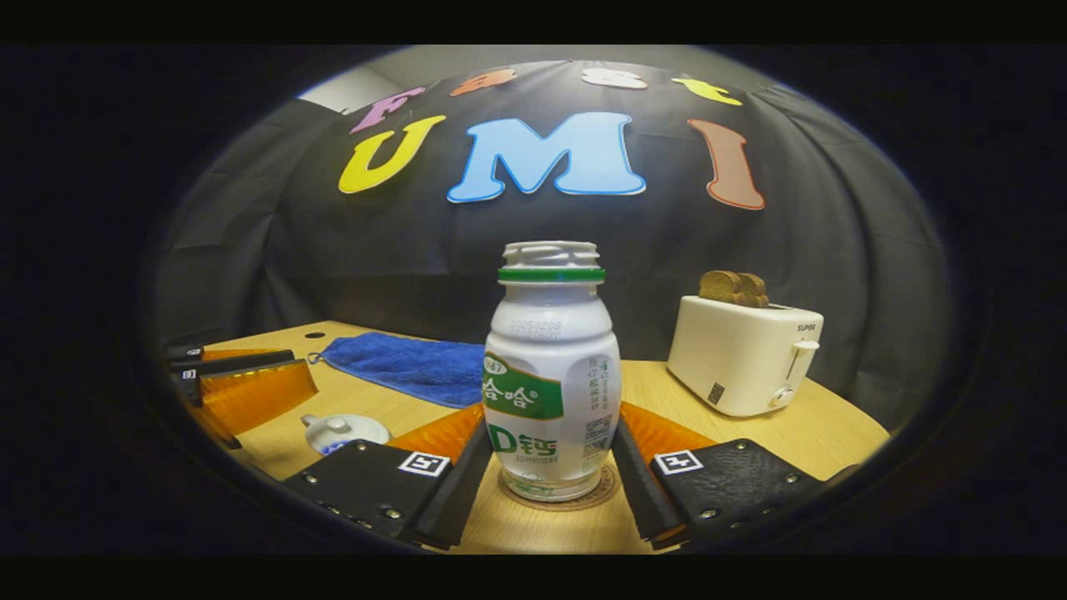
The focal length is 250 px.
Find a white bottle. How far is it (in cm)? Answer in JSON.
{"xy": [553, 367], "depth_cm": 8.6}
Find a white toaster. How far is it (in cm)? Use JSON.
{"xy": [743, 348], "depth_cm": 19.6}
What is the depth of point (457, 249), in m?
0.45
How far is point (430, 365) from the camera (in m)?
0.35
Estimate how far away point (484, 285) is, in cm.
45.6
